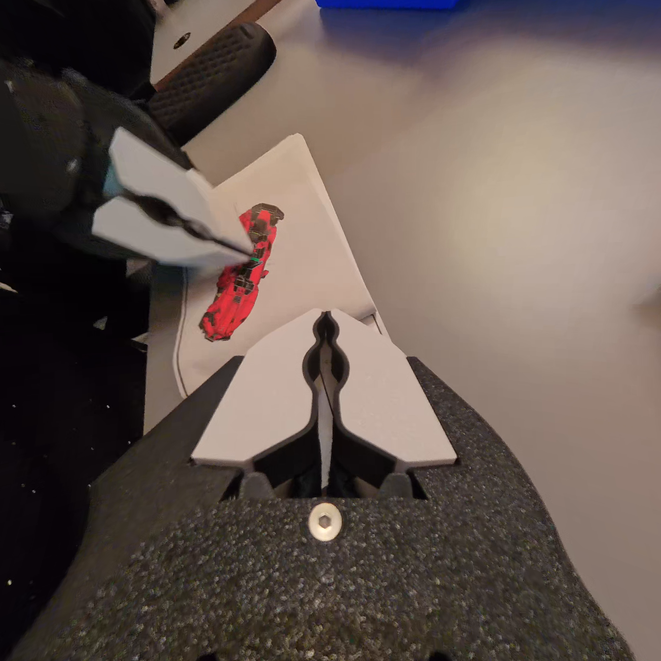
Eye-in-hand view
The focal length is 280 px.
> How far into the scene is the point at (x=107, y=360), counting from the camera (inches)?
I'd estimate 10.0 inches.
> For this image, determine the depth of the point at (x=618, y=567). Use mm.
Estimated at 89 millimetres.
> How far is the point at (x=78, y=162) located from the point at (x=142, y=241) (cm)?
It comes to 4.8 centimetres.
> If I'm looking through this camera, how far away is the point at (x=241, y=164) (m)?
About 0.259 metres.
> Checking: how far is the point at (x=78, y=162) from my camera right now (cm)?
15.5 centimetres or so.
